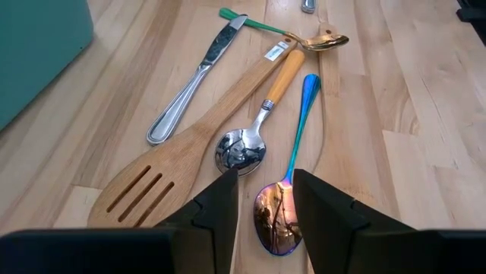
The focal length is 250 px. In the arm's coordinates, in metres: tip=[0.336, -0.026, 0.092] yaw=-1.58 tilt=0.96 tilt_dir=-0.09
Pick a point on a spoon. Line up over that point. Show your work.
Spoon: at (277, 227)
Going straight down, the gripper lands at: (244, 235)
Error right in the image ~ 0.022 m
Error up in the image ~ 0.001 m
Image right, in the arm's axes = (cos(yaw), sin(yaw)) = (cos(-1.58), sin(-1.58)) = (-0.009, -1.000)
Image up, in the arm's axes = (-sin(yaw), cos(yaw)) = (1.000, -0.009)
Move = error right * image right + error up * image up = 0.022 * (-0.009, -1.000) + 0.001 * (1.000, -0.009) = (0.001, -0.022) m
Goal = tip + move = (0.336, -0.026) + (0.001, -0.022) = (0.337, -0.048) m
Distance to move = sqrt(0.001**2 + (-0.022)**2) = 0.022 m
Lined up already (within 0.02 m)? 0.022 >= 0.02, so no
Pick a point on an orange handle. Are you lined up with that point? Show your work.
Orange handle: at (294, 61)
Going straight down, the gripper lands at: (244, 235)
Error right in the image ~ 0.055 m
Error up in the image ~ 0.191 m
Image right, in the arm's axes = (cos(yaw), sin(yaw)) = (cos(-1.58), sin(-1.58)) = (-0.009, -1.000)
Image up, in the arm's axes = (-sin(yaw), cos(yaw)) = (1.000, -0.009)
Move = error right * image right + error up * image up = 0.055 * (-0.009, -1.000) + 0.191 * (1.000, -0.009) = (0.191, -0.057) m
Goal = tip + move = (0.336, -0.026) + (0.191, -0.057) = (0.527, -0.083) m
Distance to move = sqrt(0.191**2 + (-0.057)**2) = 0.199 m
Lined up (within 0.02 m)? 0.199 >= 0.02, so no
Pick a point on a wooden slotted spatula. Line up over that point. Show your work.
Wooden slotted spatula: at (146, 192)
Going straight down, the gripper lands at: (244, 235)
Error right in the image ~ -0.076 m
Error up in the image ~ 0.026 m
Image right, in the arm's axes = (cos(yaw), sin(yaw)) = (cos(-1.58), sin(-1.58)) = (-0.009, -1.000)
Image up, in the arm's axes = (-sin(yaw), cos(yaw)) = (1.000, -0.009)
Move = error right * image right + error up * image up = -0.076 * (-0.009, -1.000) + 0.026 * (1.000, -0.009) = (0.027, 0.076) m
Goal = tip + move = (0.336, -0.026) + (0.027, 0.076) = (0.363, 0.050) m
Distance to move = sqrt(0.027**2 + 0.076**2) = 0.081 m
Lined up already (within 0.02 m)? 0.081 >= 0.02, so no
